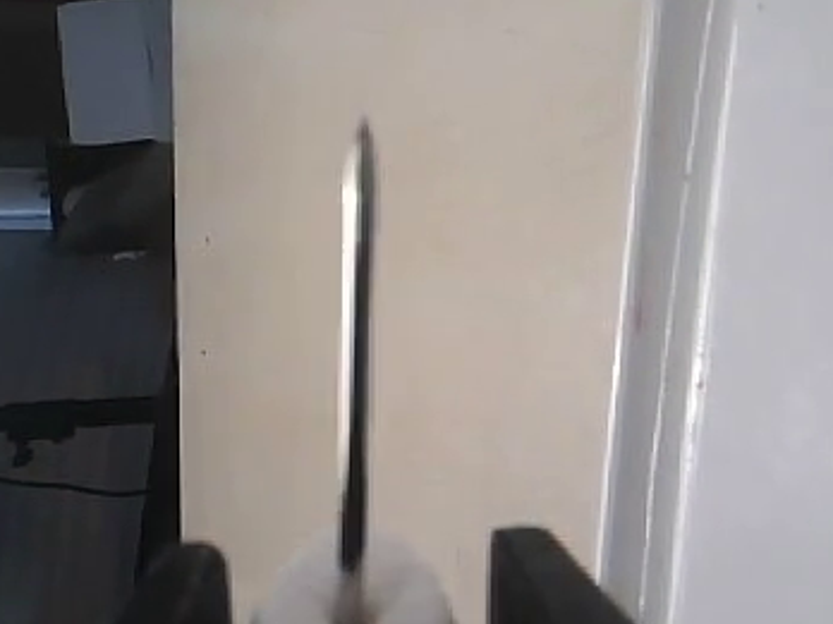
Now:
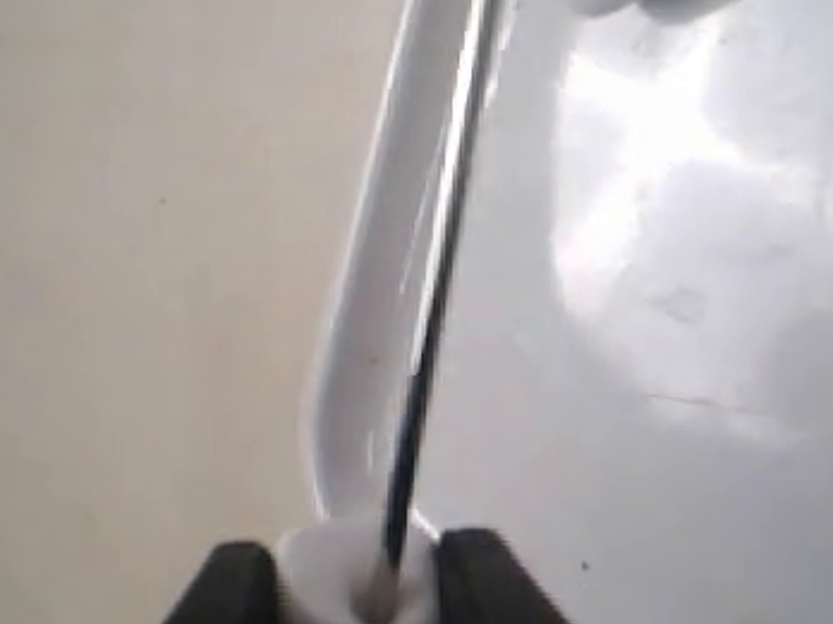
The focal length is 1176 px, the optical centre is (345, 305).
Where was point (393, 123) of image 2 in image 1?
[615, 479]
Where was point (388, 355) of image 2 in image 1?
out of view
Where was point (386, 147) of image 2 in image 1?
[612, 499]
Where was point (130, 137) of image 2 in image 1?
[430, 494]
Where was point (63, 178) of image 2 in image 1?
[382, 530]
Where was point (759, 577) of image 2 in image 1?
out of view
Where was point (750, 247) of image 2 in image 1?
out of view
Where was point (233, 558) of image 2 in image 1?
on the gripper
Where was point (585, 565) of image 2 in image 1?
out of view
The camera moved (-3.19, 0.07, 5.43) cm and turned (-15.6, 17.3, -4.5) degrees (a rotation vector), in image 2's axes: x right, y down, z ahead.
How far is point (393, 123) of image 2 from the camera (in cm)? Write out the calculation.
Match in image 1: (615, 479)
Lens distortion: small
Without the rotation = (615, 479) rotated by (15.6, -17.3, 4.5) degrees = (251, 161)
Shift in x = 251 - 393 = -142 px
Pixels from centre = 251 - 345 = -94 px
Depth = (focal length * move right - pixels from centre * move ahead) / shift = (1176 * (-3.19) - (-94) * 5.43) / (-142) = (-3751.44 - (-510.42)) / (-142) = -3241.02 / (-142) = 22.8 cm
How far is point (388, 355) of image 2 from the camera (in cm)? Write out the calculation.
Match in image 1: out of view, so can't triangulate
Depth: about 23.7 cm
